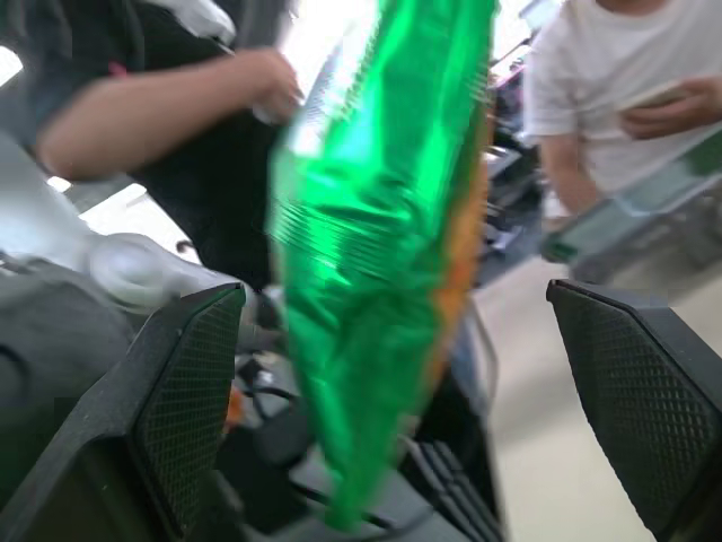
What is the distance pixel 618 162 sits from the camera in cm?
88.3

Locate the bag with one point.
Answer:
[372, 226]

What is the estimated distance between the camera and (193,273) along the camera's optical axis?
359 millimetres

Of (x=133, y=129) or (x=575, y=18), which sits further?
(x=575, y=18)

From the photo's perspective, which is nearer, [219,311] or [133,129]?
[219,311]

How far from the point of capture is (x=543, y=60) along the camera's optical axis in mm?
861

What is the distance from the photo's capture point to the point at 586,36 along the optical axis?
0.83m

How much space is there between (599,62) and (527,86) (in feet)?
0.43

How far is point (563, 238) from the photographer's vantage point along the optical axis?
492 mm

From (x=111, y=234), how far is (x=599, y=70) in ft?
2.94

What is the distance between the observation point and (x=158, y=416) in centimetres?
6.1

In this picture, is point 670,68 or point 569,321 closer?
point 569,321

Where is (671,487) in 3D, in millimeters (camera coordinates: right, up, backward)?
(45, -31, -64)

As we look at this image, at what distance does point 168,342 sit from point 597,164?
99.9 centimetres

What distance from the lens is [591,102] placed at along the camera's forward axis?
86.1cm

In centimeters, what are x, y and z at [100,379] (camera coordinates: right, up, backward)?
(-3.6, -1.5, -6.2)

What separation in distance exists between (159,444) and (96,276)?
28.0 centimetres

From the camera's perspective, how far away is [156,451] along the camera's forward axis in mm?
60
